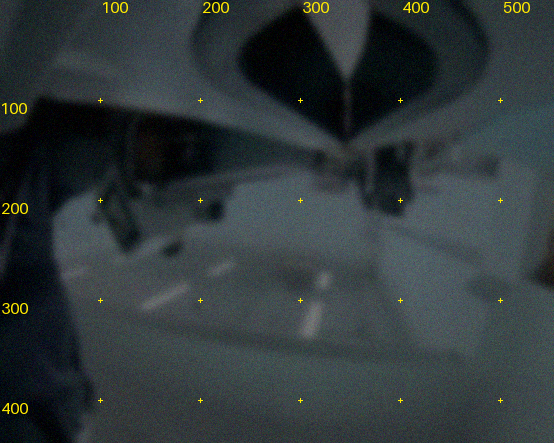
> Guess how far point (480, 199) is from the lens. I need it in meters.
1.83 meters
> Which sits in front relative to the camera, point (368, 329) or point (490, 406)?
point (490, 406)
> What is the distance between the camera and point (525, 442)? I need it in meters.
0.51 meters
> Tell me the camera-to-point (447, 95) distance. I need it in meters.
0.06 meters
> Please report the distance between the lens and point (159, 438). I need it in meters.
1.77 meters
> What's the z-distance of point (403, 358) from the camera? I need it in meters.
1.31 meters
